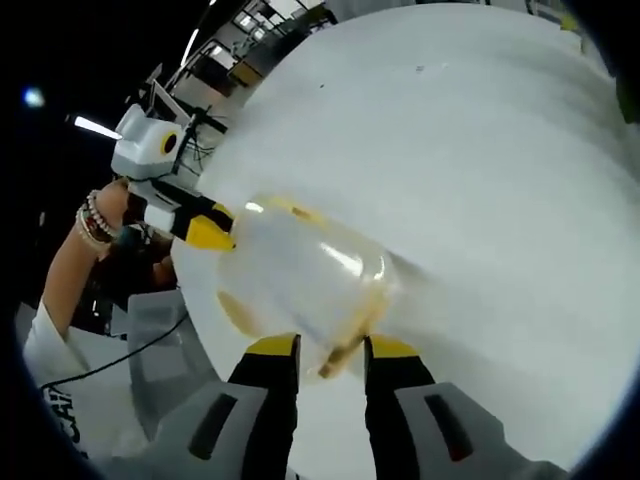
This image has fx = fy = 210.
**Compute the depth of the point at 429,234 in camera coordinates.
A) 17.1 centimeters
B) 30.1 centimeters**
A

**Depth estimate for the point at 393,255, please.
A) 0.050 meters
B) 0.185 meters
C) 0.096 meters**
B

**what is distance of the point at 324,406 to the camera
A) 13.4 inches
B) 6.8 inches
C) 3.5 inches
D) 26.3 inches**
B

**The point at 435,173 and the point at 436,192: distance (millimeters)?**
22 millimeters

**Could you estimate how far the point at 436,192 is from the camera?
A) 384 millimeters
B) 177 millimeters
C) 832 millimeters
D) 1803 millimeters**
B

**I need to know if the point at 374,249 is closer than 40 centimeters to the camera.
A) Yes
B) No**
A

